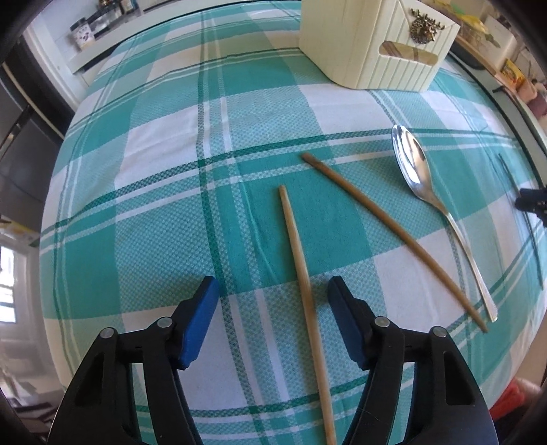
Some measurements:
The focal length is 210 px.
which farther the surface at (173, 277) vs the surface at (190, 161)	the surface at (190, 161)
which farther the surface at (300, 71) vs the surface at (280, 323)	the surface at (300, 71)
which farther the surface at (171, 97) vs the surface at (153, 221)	the surface at (171, 97)
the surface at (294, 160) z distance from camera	0.15 m
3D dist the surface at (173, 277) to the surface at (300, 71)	0.23 m
